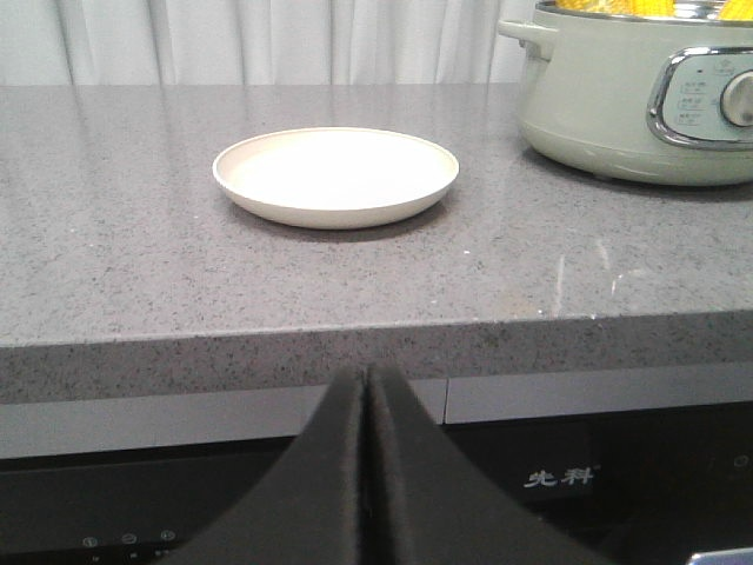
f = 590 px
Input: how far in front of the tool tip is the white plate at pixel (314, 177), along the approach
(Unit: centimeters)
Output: Approx. 39.0 cm.
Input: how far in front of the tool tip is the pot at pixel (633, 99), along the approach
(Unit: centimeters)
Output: Approx. 35.6 cm.
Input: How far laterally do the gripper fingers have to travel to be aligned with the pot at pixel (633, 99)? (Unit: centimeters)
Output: 21.0 cm to the right, roughly.
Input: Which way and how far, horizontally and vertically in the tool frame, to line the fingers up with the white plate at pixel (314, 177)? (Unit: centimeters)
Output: In the gripper's frame, pointing the fingers straight at the white plate at pixel (314, 177) calls for a shift of 3.5 cm to the left and 4.8 cm down.
